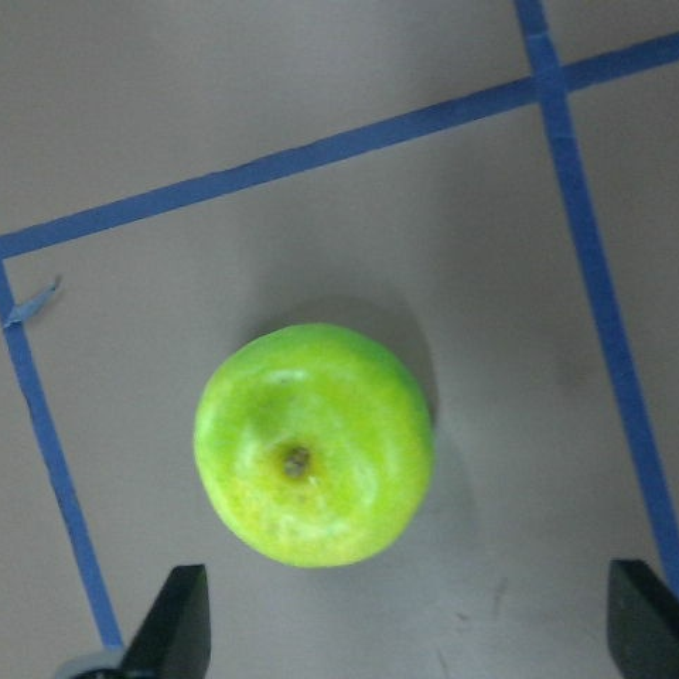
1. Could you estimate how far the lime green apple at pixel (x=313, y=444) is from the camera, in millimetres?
214 mm
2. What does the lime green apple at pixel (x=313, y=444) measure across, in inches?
3.2 in
